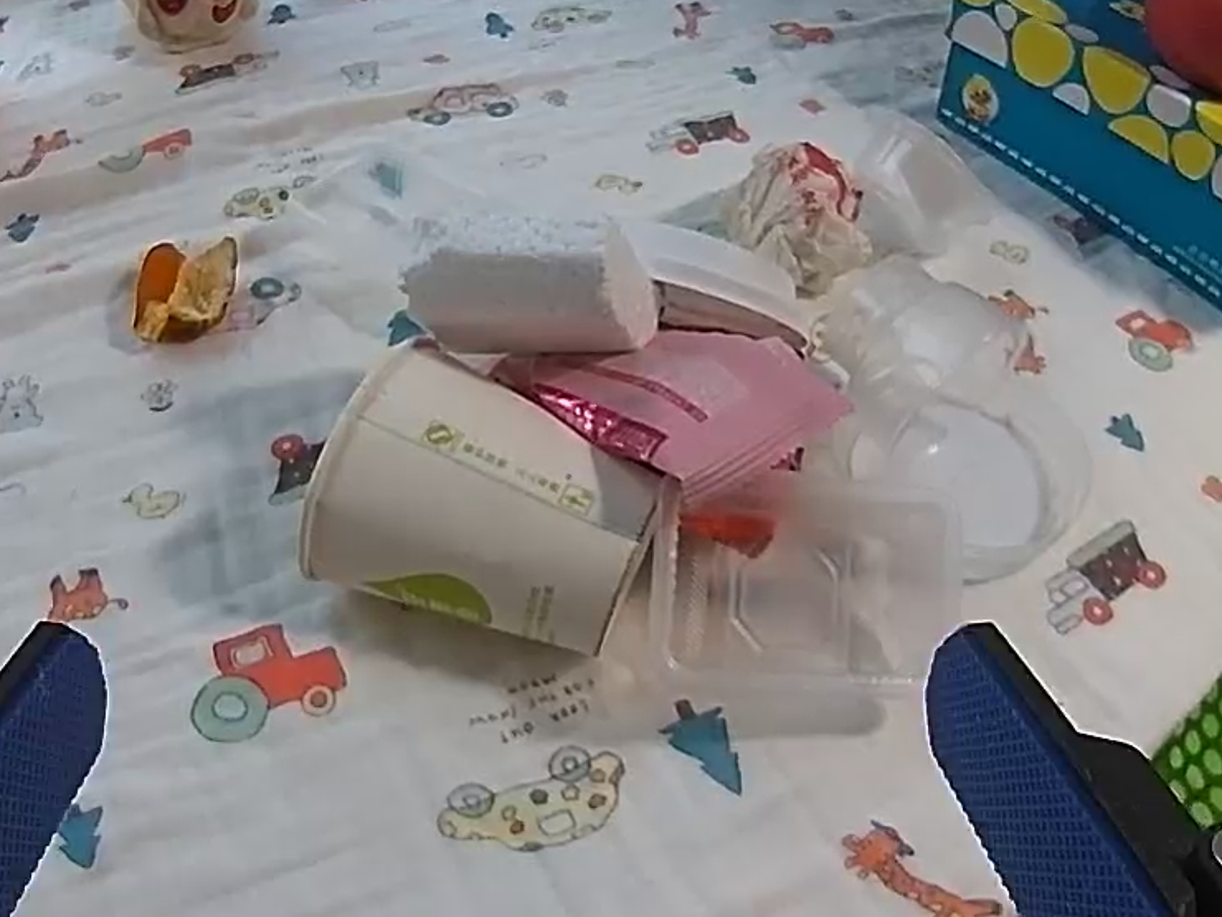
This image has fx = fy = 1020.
the white paper cup span across = 85 mm.
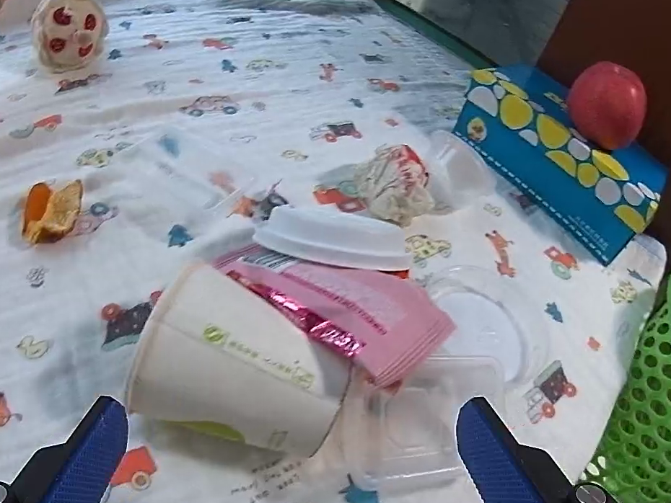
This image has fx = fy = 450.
the paper cup near (223, 366) span across = 83 mm.
